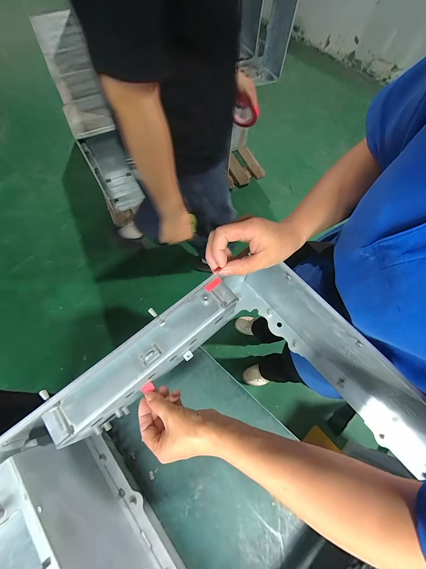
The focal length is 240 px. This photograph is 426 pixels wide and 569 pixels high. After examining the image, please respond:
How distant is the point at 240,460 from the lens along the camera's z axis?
0.242 m

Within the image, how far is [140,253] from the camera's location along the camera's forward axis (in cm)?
135.0

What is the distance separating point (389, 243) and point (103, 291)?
1.263 metres

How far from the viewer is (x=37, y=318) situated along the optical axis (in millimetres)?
1209

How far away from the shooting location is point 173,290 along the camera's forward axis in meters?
1.313

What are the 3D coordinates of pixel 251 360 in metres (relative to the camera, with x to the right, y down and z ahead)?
(0.188, 0.370, 1.154)

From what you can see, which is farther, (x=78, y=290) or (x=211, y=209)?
(x=78, y=290)

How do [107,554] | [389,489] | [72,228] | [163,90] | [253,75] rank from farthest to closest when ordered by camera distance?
[72,228] > [253,75] > [163,90] > [107,554] > [389,489]

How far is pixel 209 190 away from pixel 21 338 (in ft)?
3.919

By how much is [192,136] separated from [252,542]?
0.725 metres

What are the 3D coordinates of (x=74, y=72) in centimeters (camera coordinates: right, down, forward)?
(-65.2, -99.8, 111.5)

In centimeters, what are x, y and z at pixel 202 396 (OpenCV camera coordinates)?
(-1.8, 20.5, 43.1)

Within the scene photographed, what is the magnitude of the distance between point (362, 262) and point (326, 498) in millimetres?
219

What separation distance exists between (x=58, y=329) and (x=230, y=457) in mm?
1243

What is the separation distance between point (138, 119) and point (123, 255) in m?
1.048

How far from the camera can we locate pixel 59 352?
1.158 m

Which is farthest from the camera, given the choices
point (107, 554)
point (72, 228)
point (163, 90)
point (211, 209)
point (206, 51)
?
point (72, 228)

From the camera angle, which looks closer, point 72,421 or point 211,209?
point 72,421

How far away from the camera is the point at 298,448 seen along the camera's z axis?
0.806 feet

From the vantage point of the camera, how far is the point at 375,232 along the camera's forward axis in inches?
8.87

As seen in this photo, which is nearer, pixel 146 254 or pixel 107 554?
pixel 107 554

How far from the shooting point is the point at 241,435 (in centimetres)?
25.7

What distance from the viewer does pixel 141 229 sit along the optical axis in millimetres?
1135
